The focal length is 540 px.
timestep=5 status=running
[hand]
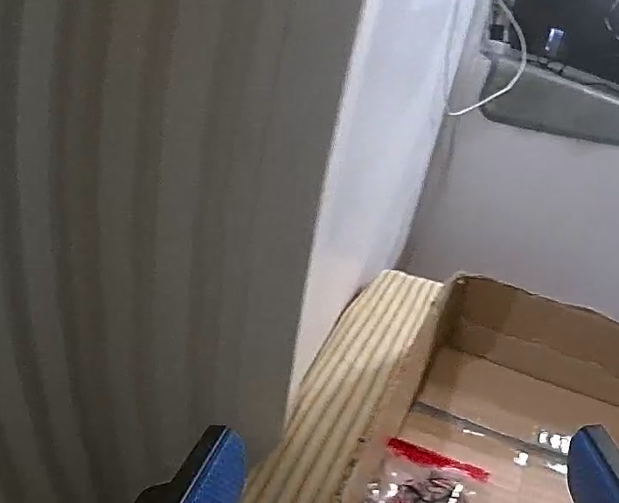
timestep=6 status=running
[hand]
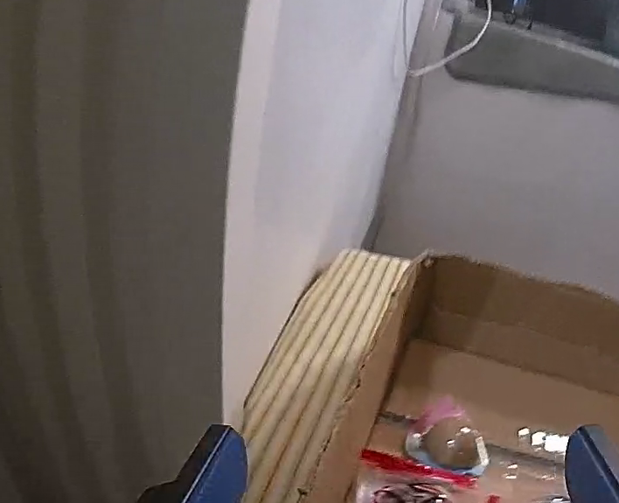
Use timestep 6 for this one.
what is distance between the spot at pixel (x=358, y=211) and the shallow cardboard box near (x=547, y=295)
~12.9 inches.
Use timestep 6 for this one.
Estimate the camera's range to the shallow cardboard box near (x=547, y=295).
~11.7 inches.
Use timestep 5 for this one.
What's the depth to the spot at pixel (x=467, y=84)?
~30.5 inches.
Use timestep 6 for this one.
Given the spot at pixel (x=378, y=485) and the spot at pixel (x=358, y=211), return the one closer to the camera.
The spot at pixel (x=378, y=485).
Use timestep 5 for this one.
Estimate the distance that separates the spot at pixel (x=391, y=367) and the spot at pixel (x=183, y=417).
~5.6 inches.
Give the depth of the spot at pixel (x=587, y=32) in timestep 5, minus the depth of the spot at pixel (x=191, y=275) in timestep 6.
43.6 inches.
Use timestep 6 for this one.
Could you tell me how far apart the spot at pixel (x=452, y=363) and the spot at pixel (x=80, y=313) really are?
~8.3 inches.
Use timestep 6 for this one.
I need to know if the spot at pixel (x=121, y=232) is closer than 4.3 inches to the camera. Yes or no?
No.
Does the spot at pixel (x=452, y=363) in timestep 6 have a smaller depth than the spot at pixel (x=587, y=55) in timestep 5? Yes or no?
Yes.
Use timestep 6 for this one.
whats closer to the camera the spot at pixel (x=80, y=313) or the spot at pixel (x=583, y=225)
The spot at pixel (x=80, y=313).
